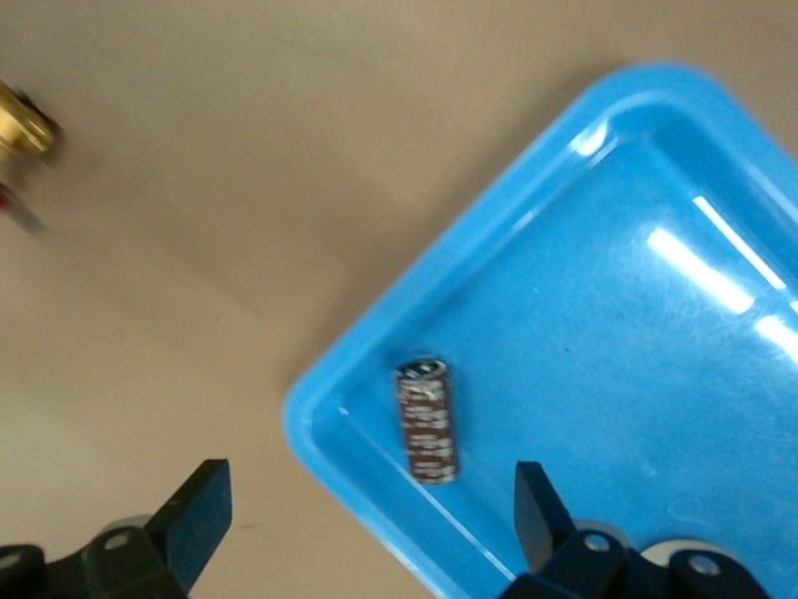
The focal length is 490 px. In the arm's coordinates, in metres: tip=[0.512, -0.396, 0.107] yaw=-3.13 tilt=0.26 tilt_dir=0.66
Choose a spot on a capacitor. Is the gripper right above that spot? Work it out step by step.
Capacitor: at (427, 418)
Spot straight below the gripper: (417, 387)
Offset right in the picture ≈ 0.005 m
Offset up in the picture ≈ -0.017 m
Picture right, in the arm's axes = (cos(yaw), sin(yaw)) = (cos(-3.13), sin(-3.13)) = (-1.000, -0.012)
Picture up, in the arm's axes = (-sin(yaw), cos(yaw)) = (0.012, -1.000)
Move = offset right * picture right + offset up * picture up = 0.005 * (-1.000, -0.012) + (-0.017) * (0.012, -1.000) = (-0.005, 0.017) m
New position = tip + move = (0.512, -0.396) + (-0.005, 0.017) = (0.507, -0.379) m
Distance to move = sqrt((-0.005)^2 + 0.017^2) = 0.018 m
Lined up (within 0.02 m)? 0.018 < 0.02, so yes
